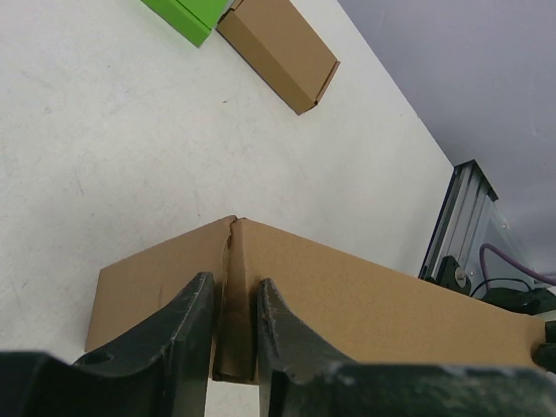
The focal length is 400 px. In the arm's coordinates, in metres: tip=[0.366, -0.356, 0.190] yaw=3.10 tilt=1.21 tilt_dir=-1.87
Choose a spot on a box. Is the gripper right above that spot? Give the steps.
Box: at (263, 25)
Spot straight below the gripper: (233, 285)
Offset right in the picture ≈ 0.121 m
Offset up in the picture ≈ 0.290 m
Picture right, in the arm's axes = (cos(yaw), sin(yaw)) = (cos(3.10), sin(3.10)) = (-0.999, 0.042)
Picture up, in the arm's axes = (-sin(yaw), cos(yaw)) = (-0.042, -0.999)
Move = offset right × picture right + offset up × picture up = 0.121 × (-0.999, 0.042) + 0.290 × (-0.042, -0.999) = (-0.133, -0.285) m
Goal = tip + move = (0.366, -0.356) + (-0.133, -0.285) = (0.233, -0.641) m
Length of the move = √((-0.133)² + (-0.285)²) = 0.315 m
Lined up (within 0.02 m)? 0.315 ≥ 0.02, so no
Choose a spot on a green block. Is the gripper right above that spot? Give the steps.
Green block: at (192, 13)
Spot straight below the gripper: (233, 285)
Offset right in the picture ≈ 0.042 m (measured parallel to the ground, though from here the point appears left of the landing spot)
Offset up in the picture ≈ 0.264 m
Picture right, in the arm's axes = (cos(yaw), sin(yaw)) = (cos(3.10), sin(3.10)) = (-0.999, 0.042)
Picture up, in the arm's axes = (-sin(yaw), cos(yaw)) = (-0.042, -0.999)
Move = offset right × picture right + offset up × picture up = 0.042 × (-0.999, 0.042) + 0.264 × (-0.042, -0.999) = (-0.053, -0.262) m
Goal = tip + move = (0.366, -0.356) + (-0.053, -0.262) = (0.313, -0.618) m
Length of the move = √((-0.053)² + (-0.262)²) = 0.267 m
Lined up (within 0.02 m)? 0.267 ≥ 0.02, so no
